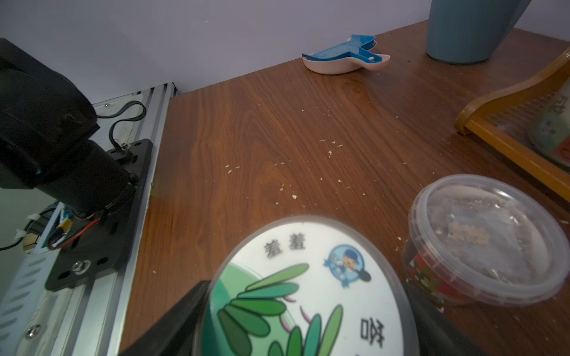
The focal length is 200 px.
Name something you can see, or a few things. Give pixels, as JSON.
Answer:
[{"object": "green-leaf jar", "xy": [308, 292]}]

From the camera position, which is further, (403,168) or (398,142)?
(398,142)

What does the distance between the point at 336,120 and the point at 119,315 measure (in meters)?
0.320

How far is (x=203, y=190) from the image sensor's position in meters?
0.250

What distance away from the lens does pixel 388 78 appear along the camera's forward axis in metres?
0.359

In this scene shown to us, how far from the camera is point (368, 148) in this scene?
25.7cm

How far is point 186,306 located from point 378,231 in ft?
0.539

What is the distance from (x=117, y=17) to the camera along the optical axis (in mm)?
376

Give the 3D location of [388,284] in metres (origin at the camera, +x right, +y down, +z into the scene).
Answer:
(0.034, 0.035, 0.072)

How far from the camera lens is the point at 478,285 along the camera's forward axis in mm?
99

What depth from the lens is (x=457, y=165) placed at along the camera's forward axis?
223 millimetres

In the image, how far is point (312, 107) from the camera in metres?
0.332

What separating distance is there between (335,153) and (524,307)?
199 mm

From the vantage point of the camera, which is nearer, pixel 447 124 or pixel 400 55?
pixel 447 124

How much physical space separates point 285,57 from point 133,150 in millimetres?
366

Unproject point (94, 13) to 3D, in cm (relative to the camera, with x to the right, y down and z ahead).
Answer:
(-36.6, -28.3, 36.6)

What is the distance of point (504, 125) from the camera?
9.39 inches

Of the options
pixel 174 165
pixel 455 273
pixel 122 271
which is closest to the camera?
pixel 455 273
